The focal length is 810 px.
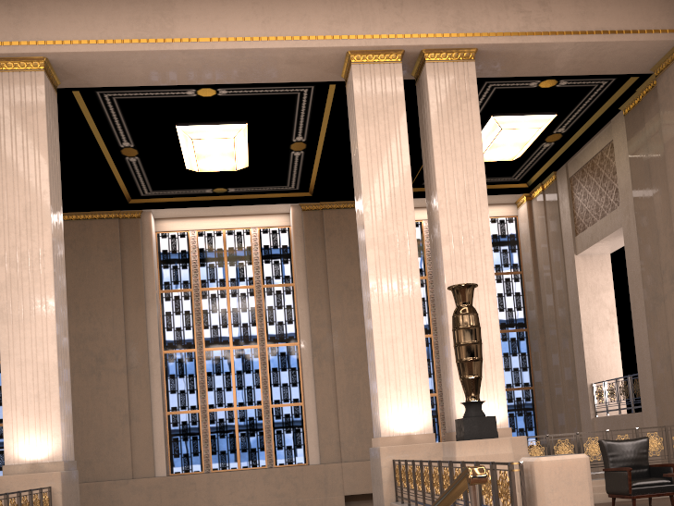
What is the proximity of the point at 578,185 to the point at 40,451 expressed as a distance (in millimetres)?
11255

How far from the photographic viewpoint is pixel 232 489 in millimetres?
16165

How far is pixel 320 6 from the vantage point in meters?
11.6

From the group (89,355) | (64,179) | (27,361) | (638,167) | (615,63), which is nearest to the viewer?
(27,361)

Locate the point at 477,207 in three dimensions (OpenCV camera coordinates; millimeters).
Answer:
(1921, -604, 11346)

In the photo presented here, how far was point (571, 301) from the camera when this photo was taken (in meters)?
16.5

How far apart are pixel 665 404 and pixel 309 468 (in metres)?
7.17

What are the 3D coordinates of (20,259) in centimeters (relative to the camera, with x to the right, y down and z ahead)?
(-404, 9, 1057)

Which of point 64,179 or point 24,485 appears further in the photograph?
point 64,179

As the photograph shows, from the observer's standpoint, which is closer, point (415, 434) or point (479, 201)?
point (415, 434)

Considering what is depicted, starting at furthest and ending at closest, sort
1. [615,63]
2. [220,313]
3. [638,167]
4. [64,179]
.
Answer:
[220,313] → [64,179] → [638,167] → [615,63]

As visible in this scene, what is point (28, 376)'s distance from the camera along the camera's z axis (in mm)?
10201

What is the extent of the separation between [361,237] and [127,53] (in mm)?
3905

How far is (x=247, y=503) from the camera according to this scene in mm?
16101

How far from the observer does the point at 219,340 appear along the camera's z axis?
17.9 metres

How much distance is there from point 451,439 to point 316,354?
22.4 feet

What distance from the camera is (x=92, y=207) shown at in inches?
682

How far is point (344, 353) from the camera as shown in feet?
57.1

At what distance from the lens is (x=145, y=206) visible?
17626 mm

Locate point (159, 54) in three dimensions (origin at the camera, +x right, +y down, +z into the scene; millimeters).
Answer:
(-2347, -2589, 11349)

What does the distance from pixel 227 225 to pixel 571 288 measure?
24.8 feet

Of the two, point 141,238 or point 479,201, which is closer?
point 479,201

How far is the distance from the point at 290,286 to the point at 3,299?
854 cm
